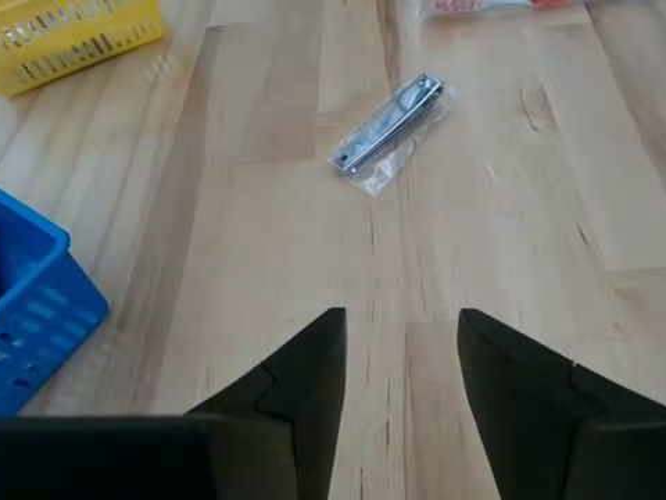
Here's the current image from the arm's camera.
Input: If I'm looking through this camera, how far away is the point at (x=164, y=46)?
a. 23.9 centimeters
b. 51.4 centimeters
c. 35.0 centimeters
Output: c. 35.0 centimeters
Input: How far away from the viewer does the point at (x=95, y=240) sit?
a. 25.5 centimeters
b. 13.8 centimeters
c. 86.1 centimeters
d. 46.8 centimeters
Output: a. 25.5 centimeters
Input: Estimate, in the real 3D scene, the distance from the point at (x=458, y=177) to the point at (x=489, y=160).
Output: 2.1 centimeters.
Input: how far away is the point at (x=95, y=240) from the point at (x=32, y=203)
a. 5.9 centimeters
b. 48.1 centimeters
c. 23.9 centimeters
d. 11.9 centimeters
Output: a. 5.9 centimeters
